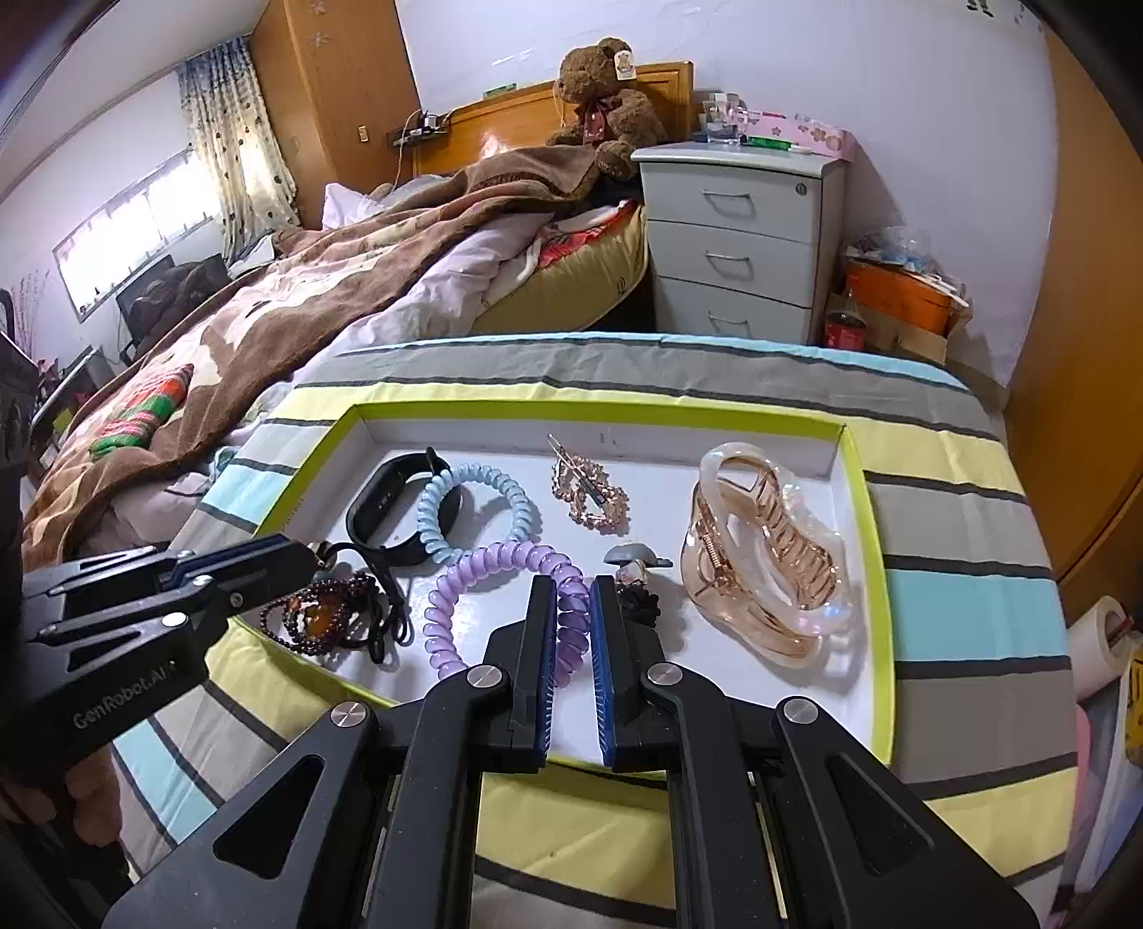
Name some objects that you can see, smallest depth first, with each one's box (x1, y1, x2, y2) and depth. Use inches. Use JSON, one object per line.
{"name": "purple spiral hair tie", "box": [422, 541, 589, 687], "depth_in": 4.7}
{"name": "light blue spiral hair tie", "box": [416, 464, 534, 565], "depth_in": 7.4}
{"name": "black fitness band", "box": [346, 447, 461, 567], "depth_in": 8.2}
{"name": "rose gold hair clip", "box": [548, 434, 629, 531], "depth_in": 8.4}
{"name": "white tray", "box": [264, 406, 893, 764], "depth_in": 8.5}
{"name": "brown blanket", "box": [22, 146, 597, 570], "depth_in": 25.0}
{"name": "grey drawer cabinet", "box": [634, 143, 845, 344], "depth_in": 29.2}

